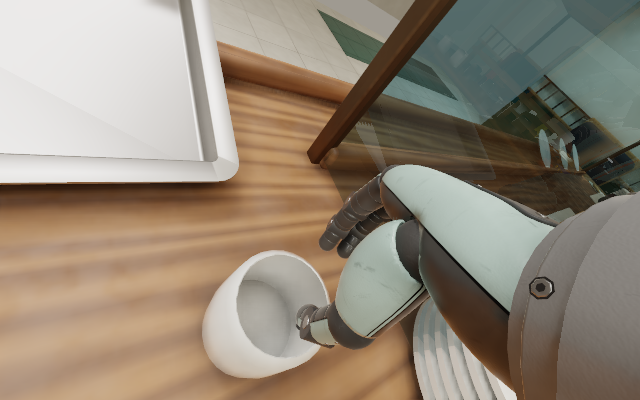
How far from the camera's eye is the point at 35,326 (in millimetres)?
197

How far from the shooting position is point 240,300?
0.279 m

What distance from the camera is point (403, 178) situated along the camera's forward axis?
11.0 centimetres

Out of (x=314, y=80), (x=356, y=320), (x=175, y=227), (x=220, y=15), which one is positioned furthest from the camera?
(x=220, y=15)

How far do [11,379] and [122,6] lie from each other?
0.422m

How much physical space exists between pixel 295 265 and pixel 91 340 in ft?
0.569

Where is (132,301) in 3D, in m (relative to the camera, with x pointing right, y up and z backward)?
(-0.169, -0.092, -0.234)

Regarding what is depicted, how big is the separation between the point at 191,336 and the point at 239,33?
2.982 metres

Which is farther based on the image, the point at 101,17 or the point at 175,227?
the point at 101,17

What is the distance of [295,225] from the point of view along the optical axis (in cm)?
37.6

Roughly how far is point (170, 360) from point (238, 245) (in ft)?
0.415

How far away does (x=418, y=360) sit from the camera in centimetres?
32.6

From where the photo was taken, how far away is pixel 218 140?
0.313 metres

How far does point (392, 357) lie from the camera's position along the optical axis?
1.117 feet

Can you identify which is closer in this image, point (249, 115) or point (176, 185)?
point (176, 185)

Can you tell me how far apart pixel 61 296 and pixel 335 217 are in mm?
234

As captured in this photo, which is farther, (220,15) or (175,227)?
(220,15)

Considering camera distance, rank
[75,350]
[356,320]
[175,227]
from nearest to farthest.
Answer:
[356,320] → [75,350] → [175,227]

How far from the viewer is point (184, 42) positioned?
1.261ft

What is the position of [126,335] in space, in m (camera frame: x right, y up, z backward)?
(-0.164, -0.115, -0.220)

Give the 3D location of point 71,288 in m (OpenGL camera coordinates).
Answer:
(-0.209, -0.074, -0.218)

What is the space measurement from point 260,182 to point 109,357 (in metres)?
0.247

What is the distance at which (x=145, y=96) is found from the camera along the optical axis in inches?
12.83
